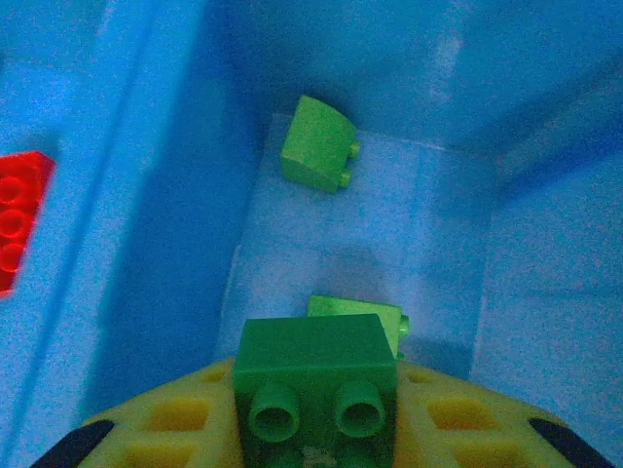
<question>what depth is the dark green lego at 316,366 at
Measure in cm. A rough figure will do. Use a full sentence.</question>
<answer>The dark green lego at 316,366 lies at roughly 7cm from the camera.</answer>
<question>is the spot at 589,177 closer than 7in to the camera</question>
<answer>Yes.</answer>
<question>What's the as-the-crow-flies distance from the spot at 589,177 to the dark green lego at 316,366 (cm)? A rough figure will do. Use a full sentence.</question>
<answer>Taking depth into account, the spot at 589,177 and the dark green lego at 316,366 are 12cm apart.</answer>
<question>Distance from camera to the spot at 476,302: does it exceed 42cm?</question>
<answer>No.</answer>
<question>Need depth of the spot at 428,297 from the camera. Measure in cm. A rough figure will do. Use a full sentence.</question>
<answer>The distance from the camera to the spot at 428,297 is 19cm.</answer>
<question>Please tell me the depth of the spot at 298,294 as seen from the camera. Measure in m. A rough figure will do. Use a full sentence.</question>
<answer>The z-distance from the camera to the spot at 298,294 is 0.19m.</answer>
